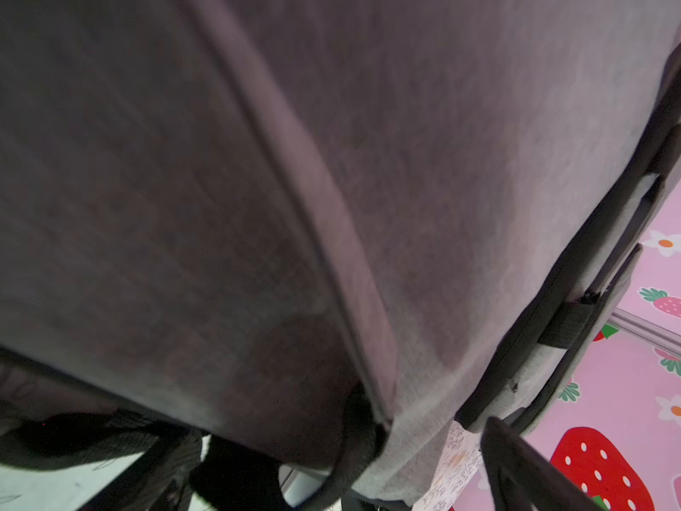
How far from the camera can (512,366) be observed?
0.773 feet

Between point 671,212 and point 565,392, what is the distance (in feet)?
1.42

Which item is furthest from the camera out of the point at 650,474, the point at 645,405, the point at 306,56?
the point at 645,405

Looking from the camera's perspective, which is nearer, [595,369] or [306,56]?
[306,56]

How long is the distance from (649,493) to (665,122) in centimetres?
71.3

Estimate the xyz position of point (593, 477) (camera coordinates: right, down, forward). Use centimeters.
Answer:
(52.8, 43.2, 56.8)

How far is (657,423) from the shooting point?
22.33 inches

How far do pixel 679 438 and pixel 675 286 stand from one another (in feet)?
0.94

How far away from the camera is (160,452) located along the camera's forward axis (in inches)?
2.95

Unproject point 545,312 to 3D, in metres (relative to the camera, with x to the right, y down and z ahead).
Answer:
(0.165, 0.044, 0.224)

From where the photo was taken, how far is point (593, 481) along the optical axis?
22.23 inches

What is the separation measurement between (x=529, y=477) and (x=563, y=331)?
0.20 metres

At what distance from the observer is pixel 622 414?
599 mm

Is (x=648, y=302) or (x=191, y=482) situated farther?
(x=648, y=302)

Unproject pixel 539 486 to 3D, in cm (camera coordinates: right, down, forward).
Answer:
(4.7, 5.0, 6.4)

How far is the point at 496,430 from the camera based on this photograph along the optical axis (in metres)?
0.08

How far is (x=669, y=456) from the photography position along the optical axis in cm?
53.5

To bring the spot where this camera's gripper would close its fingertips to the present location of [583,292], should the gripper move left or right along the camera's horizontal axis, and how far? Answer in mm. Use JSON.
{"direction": "right", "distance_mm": 194}

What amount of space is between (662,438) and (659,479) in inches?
2.92

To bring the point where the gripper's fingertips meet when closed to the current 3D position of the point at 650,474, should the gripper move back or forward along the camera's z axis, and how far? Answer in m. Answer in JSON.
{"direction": "forward", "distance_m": 0.440}

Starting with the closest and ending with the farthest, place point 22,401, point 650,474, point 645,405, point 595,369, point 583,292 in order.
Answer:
point 22,401 < point 583,292 < point 650,474 < point 645,405 < point 595,369

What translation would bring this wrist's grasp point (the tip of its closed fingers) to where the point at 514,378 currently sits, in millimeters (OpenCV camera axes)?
(147, 46, 143)

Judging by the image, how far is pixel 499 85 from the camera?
6.6 cm

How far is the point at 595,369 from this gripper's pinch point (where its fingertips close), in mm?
860

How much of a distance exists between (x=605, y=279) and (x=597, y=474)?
61.5 centimetres

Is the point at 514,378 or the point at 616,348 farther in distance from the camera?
the point at 616,348

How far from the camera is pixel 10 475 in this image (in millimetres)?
85
